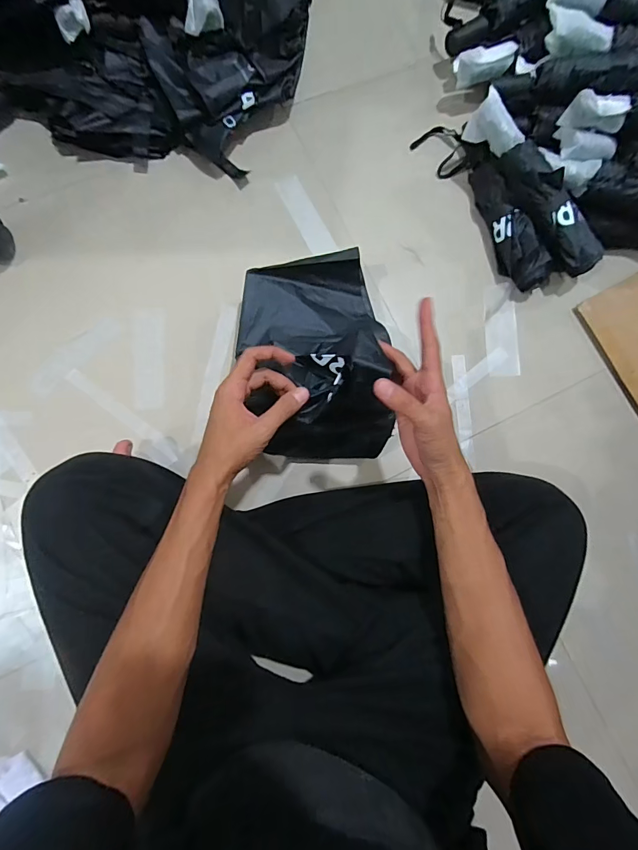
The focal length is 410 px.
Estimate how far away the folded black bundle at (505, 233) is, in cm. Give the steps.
Edges: (474, 166), (540, 287)
Physical span ≈ 20.9 cm
Apparent span = √((540 - 474)² + (287 - 166)²) = 138 px
Distance from the camera = focal length × physical span / apparent span = 410 × 20.9 / 138 = 62.1 cm
